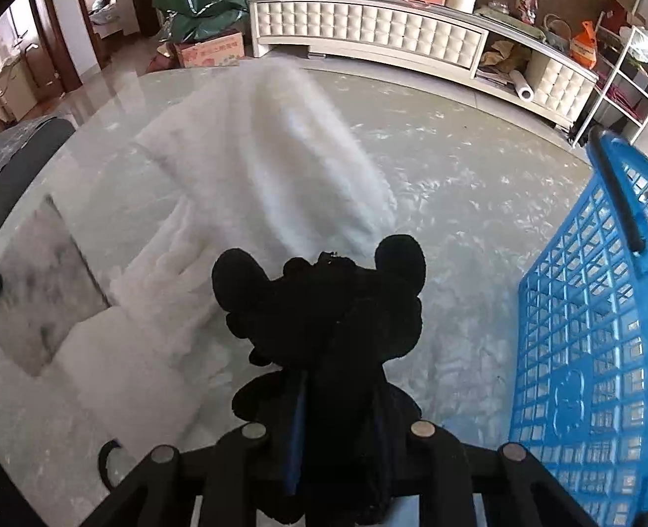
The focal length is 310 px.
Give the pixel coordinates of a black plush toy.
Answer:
(329, 303)

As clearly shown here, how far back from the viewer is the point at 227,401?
168mm

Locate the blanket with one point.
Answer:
(275,153)

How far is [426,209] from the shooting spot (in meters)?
0.24

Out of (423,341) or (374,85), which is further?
(374,85)

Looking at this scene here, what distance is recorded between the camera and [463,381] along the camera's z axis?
6.75 inches

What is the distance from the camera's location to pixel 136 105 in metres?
0.37

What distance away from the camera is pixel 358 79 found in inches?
14.58

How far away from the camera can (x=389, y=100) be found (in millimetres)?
339

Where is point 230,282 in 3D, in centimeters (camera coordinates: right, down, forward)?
(-3.5, 0.7, 11.1)

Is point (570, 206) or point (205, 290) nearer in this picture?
point (205, 290)

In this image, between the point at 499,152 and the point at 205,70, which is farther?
the point at 205,70

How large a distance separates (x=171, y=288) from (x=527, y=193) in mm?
340

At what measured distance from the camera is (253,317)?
0.11m

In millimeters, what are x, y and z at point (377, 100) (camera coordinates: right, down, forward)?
(64, -205, 338)

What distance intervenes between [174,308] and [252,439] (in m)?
0.15

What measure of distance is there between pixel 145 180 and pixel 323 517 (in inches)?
12.70

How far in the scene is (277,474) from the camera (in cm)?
5.8

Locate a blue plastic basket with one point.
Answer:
(607, 352)

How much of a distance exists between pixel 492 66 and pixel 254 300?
174.5 cm
